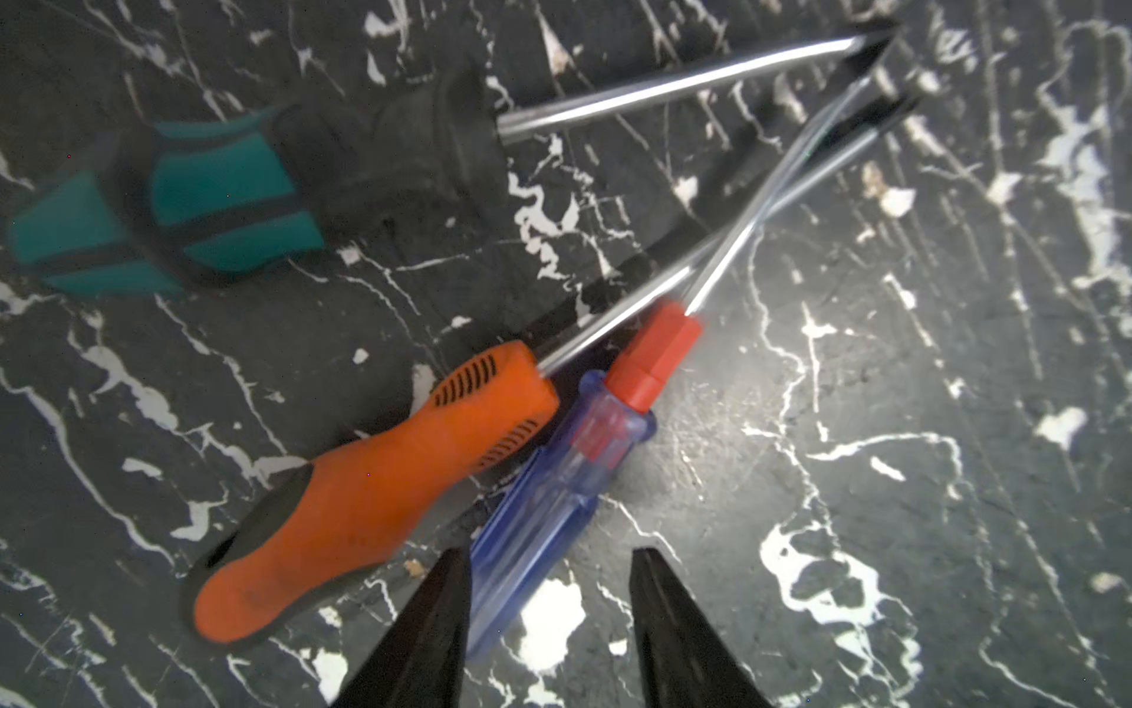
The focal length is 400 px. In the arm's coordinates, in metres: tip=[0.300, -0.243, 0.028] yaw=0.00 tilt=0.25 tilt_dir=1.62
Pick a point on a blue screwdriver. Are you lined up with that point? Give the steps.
Blue screwdriver: pixel (552, 485)
Going straight down, the gripper lands at: (554, 566)
Error right in the picture ≈ 0.000 m
Error up in the picture ≈ 0.021 m
Picture right, in the arm's axes = (cos(yaw), sin(yaw)) = (cos(0.00), sin(0.00)) = (1.000, 0.000)
Picture up, in the arm's axes = (-sin(yaw), cos(yaw)) = (0.000, 1.000)
Move = error right × picture right + error up × picture up = 0.000 × (1.000, 0.000) + 0.021 × (0.000, 1.000) = (0.000, 0.021) m
Goal = tip + move = (0.300, -0.243) + (0.000, 0.021) = (0.300, -0.222) m
Length of the move = √(0.000² + 0.021²) = 0.021 m
Lined up (within 0.02 m)? 0.021 ≥ 0.02, so no
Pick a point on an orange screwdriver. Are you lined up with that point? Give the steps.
Orange screwdriver: pixel (367, 496)
Going straight down, the gripper lands at: (554, 566)
Error right in the picture ≈ -0.041 m
Error up in the picture ≈ 0.022 m
Picture right, in the arm's axes = (cos(yaw), sin(yaw)) = (cos(0.00), sin(0.00)) = (1.000, 0.000)
Picture up, in the arm's axes = (-sin(yaw), cos(yaw)) = (0.000, 1.000)
Move = error right × picture right + error up × picture up = -0.041 × (1.000, 0.000) + 0.022 × (0.000, 1.000) = (-0.041, 0.022) m
Goal = tip + move = (0.300, -0.243) + (-0.041, 0.022) = (0.259, -0.221) m
Length of the move = √((-0.041)² + 0.022²) = 0.047 m
Lined up (within 0.02 m)? 0.047 ≥ 0.02, so no
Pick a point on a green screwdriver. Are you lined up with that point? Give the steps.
Green screwdriver: pixel (184, 209)
Going straight down, the gripper lands at: (554, 566)
Error right in the picture ≈ -0.065 m
Error up in the picture ≈ 0.077 m
Picture right, in the arm's axes = (cos(yaw), sin(yaw)) = (cos(0.00), sin(0.00)) = (1.000, 0.000)
Picture up, in the arm's axes = (-sin(yaw), cos(yaw)) = (0.000, 1.000)
Move = error right × picture right + error up × picture up = -0.065 × (1.000, 0.000) + 0.077 × (0.000, 1.000) = (-0.065, 0.077) m
Goal = tip + move = (0.300, -0.243) + (-0.065, 0.077) = (0.235, -0.166) m
Length of the move = √((-0.065)² + 0.077²) = 0.101 m
Lined up (within 0.02 m)? 0.101 ≥ 0.02, so no
